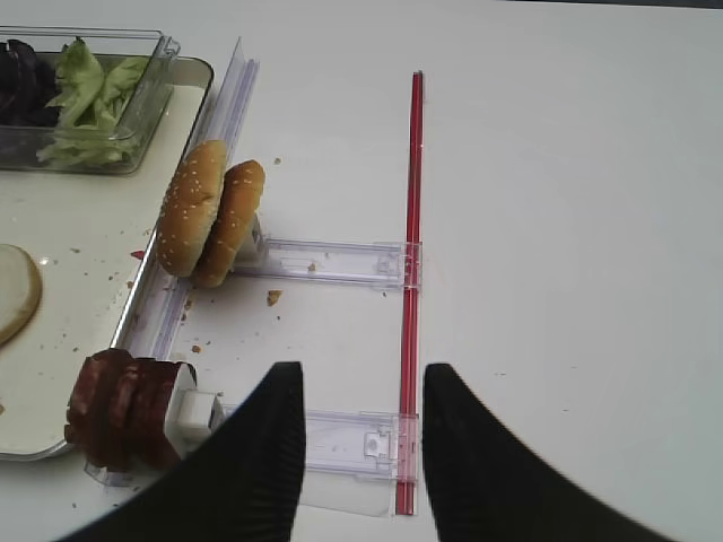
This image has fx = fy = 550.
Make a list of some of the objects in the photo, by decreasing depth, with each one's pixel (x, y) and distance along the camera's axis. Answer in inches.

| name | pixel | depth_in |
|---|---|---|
| dark purple vegetable | [27, 81] | 19.0 |
| green lettuce | [89, 98] | 18.4 |
| clear plastic container | [120, 149] | 17.4 |
| metal tray | [81, 232] | 16.7 |
| beige round patty | [20, 287] | 14.9 |
| red rod | [409, 347] | 14.6 |
| sesame burger bun | [243, 185] | 13.5 |
| clear plastic dispenser rail | [355, 462] | 12.8 |
| sesame burger bun | [189, 210] | 12.7 |

